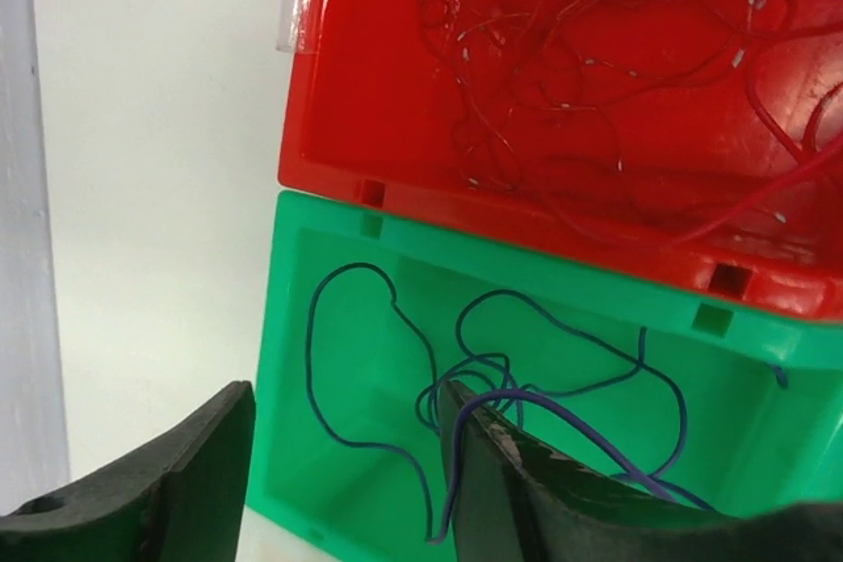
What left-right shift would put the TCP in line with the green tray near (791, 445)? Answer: Right by 12.4 cm
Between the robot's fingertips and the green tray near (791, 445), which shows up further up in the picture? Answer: The robot's fingertips
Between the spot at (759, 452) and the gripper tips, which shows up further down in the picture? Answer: The spot at (759, 452)
